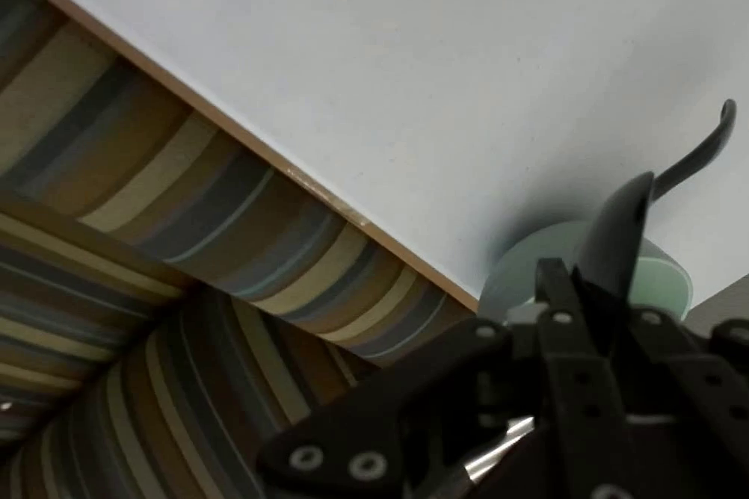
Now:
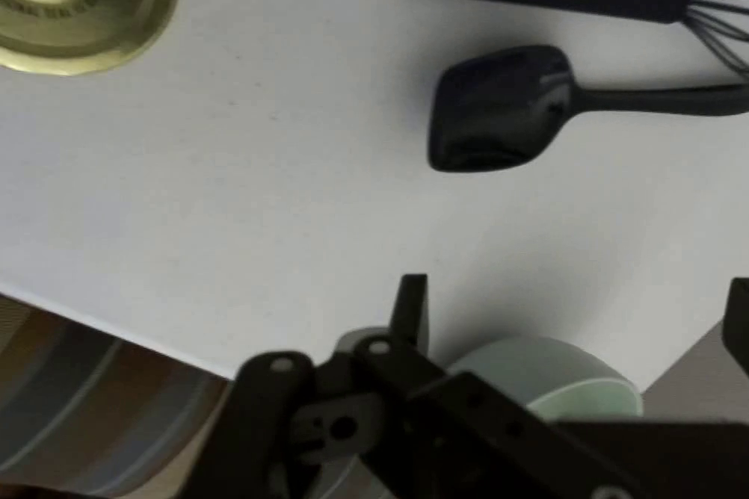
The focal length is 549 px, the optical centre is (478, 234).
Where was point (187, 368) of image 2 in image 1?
[313, 202]
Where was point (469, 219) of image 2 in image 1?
[557, 106]
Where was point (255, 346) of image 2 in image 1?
[372, 185]
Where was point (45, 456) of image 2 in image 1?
[207, 250]
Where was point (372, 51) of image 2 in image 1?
out of view
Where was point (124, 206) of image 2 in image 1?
[297, 49]
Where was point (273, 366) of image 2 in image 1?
on the gripper
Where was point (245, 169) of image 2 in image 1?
[386, 32]
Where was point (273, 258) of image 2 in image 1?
[396, 111]
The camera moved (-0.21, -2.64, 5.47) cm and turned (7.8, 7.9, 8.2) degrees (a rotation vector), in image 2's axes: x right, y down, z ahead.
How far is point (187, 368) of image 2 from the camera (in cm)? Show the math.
In image 1: (313, 202)
Lens distortion: small
With the camera's turn undone = (313, 202) rotated by (-7.8, -7.9, -8.2) degrees = (228, 308)
Shift in y = 308 - 368 = -60 px
Pixels from centre = 308 - 234 = 74 px
Depth = (focal length · move down - pixels from centre · move ahead) / shift = (549 · (-2.64) - 74 · 5.47) / (-60) = (-1449.36 - 404.78) / (-60) = -1854.14 / (-60) = 30.9 cm
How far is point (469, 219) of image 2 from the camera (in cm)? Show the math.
In image 1: (557, 106)
Lens distortion: small
With the camera's turn undone = (557, 106) rotated by (-7.8, -7.9, -8.2) degrees = (467, 179)
Shift in y = 179 - 219 = -40 px
Pixels from centre = 179 - 234 = -55 px
Depth = (focal length · move down - pixels from centre · move ahead) / shift = (549 · (-2.64) - (-55) · 5.47) / (-40) = (-1449.36 - (-300.85)) / (-40) = -1148.51 / (-40) = 28.7 cm
